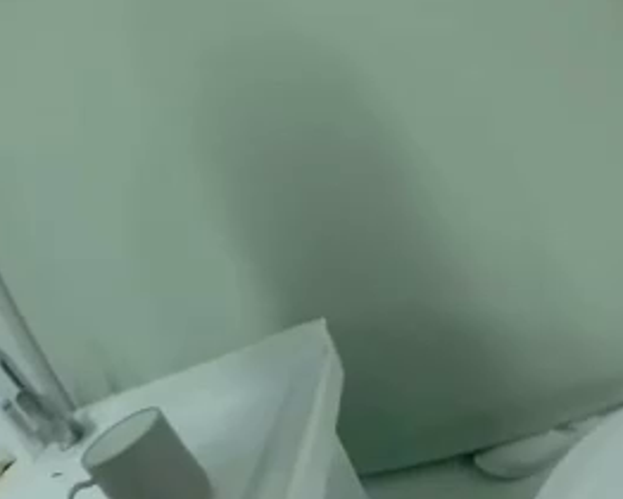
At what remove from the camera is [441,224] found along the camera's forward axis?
1.708ft

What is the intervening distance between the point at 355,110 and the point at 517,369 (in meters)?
0.473

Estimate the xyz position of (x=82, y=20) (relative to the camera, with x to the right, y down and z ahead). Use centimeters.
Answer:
(-39.5, -44.3, 55.2)

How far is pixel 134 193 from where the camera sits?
0.600 m

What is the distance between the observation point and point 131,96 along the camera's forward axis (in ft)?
1.858

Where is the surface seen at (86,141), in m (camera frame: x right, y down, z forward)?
(-0.404, -0.217, 0.596)

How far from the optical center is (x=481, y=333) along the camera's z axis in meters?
0.538

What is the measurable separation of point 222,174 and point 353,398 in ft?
1.445

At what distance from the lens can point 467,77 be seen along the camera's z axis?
47.4 cm

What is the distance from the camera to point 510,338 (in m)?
0.531

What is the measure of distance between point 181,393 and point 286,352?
182 millimetres

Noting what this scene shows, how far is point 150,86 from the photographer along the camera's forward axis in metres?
0.557

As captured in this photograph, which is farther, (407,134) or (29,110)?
(29,110)

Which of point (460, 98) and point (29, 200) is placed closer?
point (460, 98)

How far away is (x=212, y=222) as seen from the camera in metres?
0.585

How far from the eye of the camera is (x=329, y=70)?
50.9cm

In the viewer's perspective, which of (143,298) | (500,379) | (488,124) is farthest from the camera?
(143,298)

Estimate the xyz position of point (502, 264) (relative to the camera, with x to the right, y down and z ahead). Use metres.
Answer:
(0.283, 0.014, 0.513)

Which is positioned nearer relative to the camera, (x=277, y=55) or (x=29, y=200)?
(x=277, y=55)

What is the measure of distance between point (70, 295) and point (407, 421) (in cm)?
74.2

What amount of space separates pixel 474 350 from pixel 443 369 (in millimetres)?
59

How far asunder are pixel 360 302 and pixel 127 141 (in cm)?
48.2

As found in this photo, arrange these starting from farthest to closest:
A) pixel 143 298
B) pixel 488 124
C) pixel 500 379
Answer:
pixel 143 298, pixel 500 379, pixel 488 124
